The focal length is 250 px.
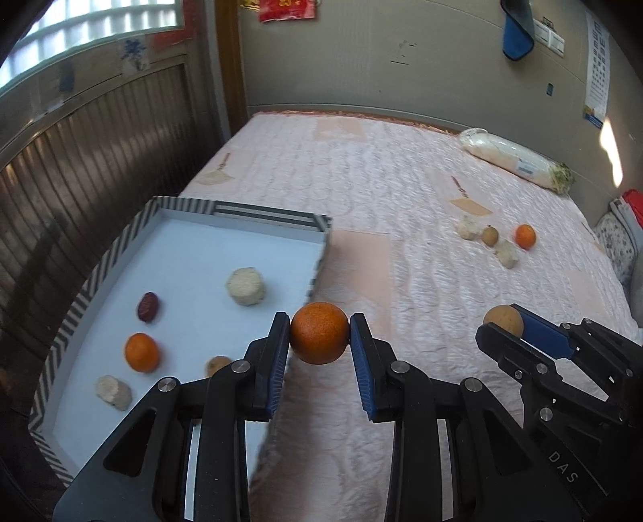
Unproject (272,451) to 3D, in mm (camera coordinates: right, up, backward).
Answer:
(-31, -129, -131)

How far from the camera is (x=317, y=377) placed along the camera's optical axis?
0.167m

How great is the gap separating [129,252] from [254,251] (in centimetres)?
15.5

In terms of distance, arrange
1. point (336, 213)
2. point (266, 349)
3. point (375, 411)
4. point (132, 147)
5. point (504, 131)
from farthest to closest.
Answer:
point (504, 131)
point (132, 147)
point (336, 213)
point (266, 349)
point (375, 411)

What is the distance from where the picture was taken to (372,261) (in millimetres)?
237

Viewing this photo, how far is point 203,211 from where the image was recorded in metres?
0.251

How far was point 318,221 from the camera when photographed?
0.753ft

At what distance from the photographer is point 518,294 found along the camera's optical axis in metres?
0.210

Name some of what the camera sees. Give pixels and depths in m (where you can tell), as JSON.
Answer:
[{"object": "brown fruit", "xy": [217, 364]}, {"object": "red date", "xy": [148, 306], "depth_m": 0.181}, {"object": "striped tray", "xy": [257, 212], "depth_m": 0.237}, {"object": "wooden panel wall", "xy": [80, 169]}]

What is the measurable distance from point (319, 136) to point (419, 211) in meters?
0.259

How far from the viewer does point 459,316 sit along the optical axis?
19.7 cm

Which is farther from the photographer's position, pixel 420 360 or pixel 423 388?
pixel 420 360

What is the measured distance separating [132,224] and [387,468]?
1.096 feet

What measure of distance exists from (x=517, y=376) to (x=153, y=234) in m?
0.362

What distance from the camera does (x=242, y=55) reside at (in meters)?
0.521

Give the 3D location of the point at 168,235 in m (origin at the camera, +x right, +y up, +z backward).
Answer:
(-0.178, 0.032, -0.255)

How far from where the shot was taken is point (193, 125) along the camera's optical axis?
495mm

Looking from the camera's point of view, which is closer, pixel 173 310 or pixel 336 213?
pixel 173 310
